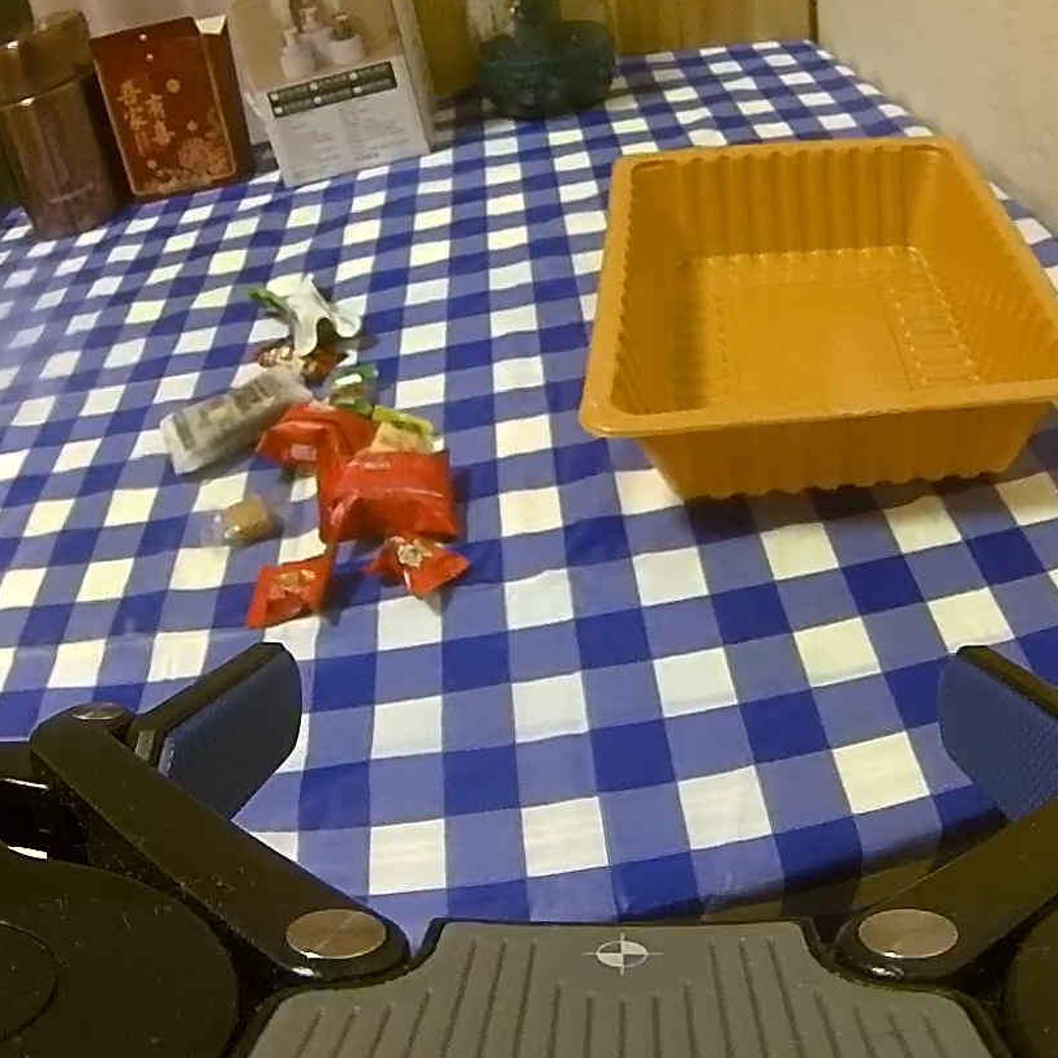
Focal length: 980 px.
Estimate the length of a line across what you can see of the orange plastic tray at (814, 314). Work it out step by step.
Physical size ≈ 21.2 cm
Edges: (593, 331), (1057, 297)
Size in the image = √((1057 - 593)² + (331 - 297)²) = 465 px
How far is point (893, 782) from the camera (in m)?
0.304
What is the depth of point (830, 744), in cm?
32.0
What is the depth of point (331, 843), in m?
0.310
